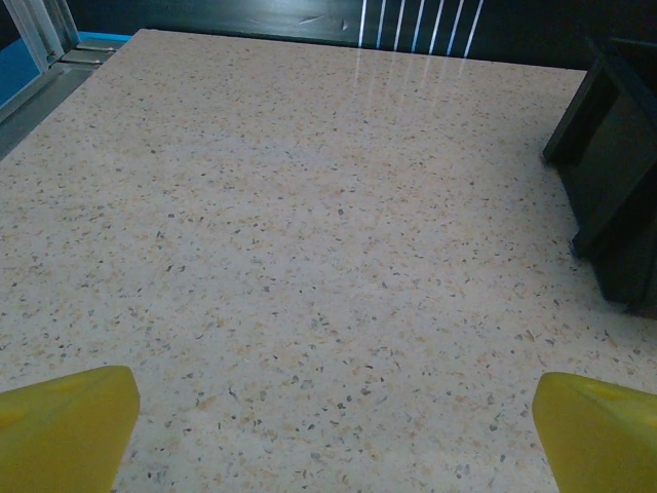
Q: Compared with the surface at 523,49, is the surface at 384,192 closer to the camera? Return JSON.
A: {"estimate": true}
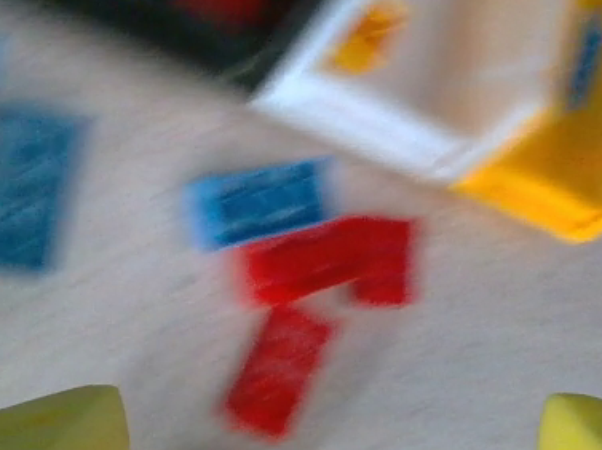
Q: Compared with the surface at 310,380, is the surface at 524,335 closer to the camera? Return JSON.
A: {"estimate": false}
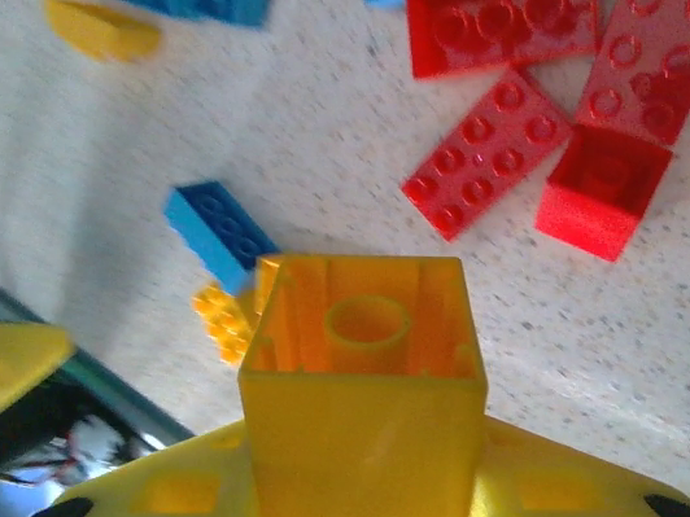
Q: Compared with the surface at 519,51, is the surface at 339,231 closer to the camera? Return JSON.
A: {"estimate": false}
